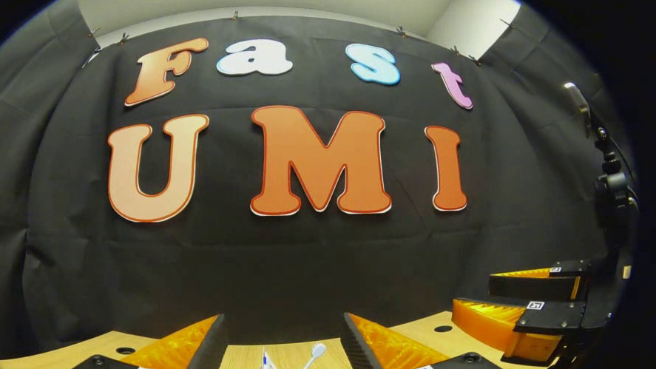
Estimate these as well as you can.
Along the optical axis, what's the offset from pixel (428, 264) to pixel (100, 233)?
-23.5 cm
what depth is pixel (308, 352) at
47.0 cm
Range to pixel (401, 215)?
63.2 cm
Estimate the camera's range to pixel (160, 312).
41.4 cm
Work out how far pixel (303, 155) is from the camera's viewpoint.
58.7 cm
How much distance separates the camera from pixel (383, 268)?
59.5 cm
